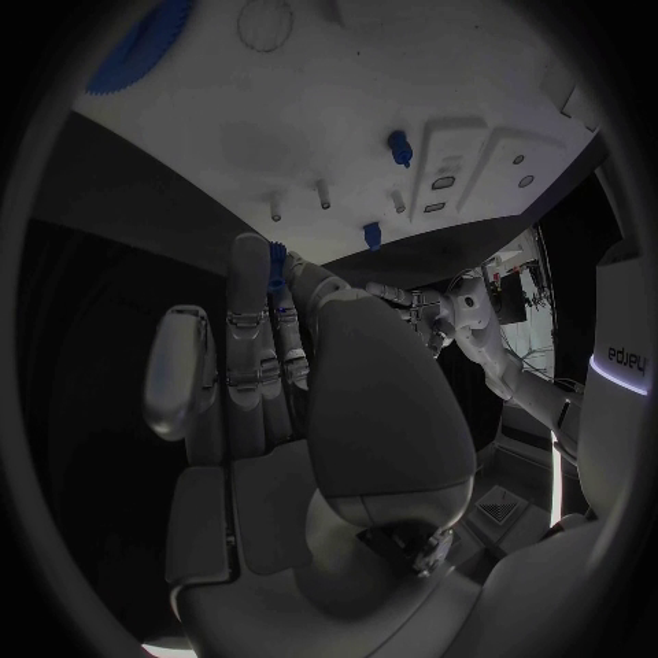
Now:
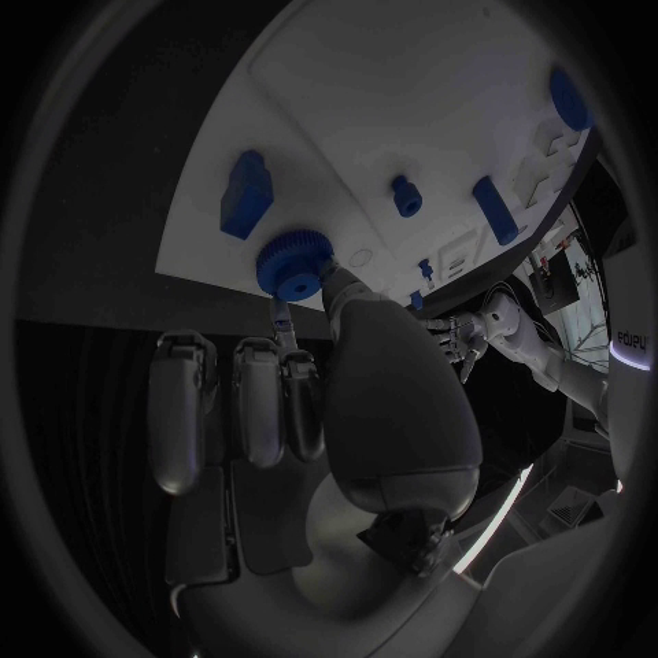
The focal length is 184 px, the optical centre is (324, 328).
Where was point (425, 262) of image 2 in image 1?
[401, 136]
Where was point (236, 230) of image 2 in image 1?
moved
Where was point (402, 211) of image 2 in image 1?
moved
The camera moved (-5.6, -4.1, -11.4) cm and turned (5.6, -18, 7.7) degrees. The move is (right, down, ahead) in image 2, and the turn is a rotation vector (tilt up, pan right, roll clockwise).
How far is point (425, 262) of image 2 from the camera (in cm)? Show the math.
Same point in image 1: (401, 136)
Lens distortion: too large to triangulate
Estimated depth ≈ 19.9 cm
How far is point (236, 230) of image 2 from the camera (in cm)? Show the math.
Same point in image 1: it moved, so can't triangulate
Estimated depth ≈ 6.7 cm
